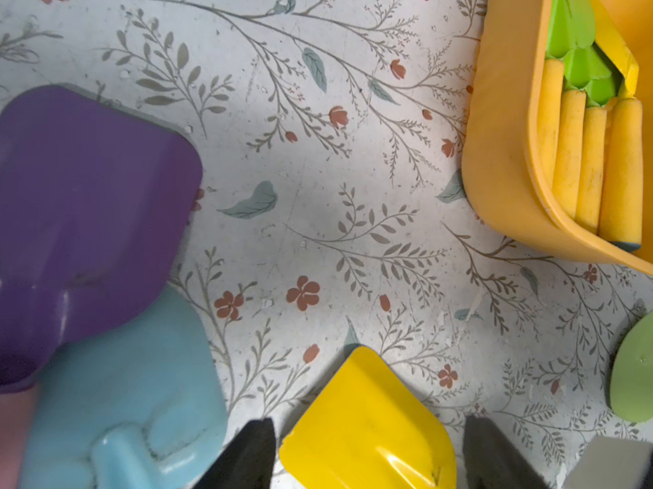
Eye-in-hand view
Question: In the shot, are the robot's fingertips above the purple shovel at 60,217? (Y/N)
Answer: N.

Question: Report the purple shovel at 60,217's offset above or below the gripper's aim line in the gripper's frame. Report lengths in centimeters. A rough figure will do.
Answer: 4 centimeters up.

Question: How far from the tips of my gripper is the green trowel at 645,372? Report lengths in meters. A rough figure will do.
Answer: ~0.31 meters.

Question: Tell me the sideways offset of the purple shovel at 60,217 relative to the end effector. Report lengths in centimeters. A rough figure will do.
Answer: 11 centimeters left.

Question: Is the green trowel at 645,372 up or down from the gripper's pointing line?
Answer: Down.

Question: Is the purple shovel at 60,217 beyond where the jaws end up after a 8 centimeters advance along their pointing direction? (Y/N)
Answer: N.

